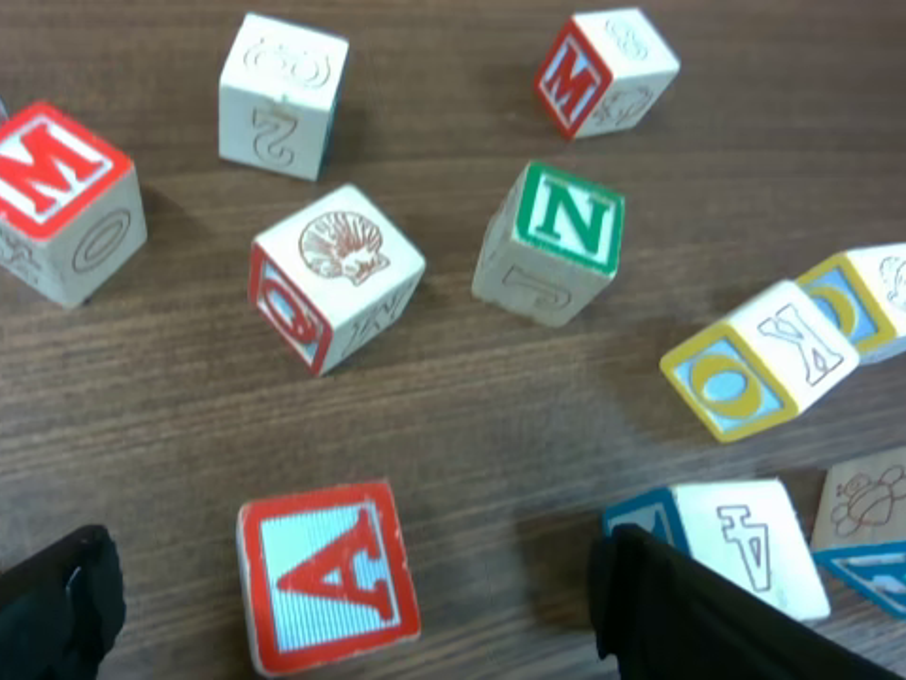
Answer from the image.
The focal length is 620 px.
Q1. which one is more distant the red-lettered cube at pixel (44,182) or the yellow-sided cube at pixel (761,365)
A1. the yellow-sided cube

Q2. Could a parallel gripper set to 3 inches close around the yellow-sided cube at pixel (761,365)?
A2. yes

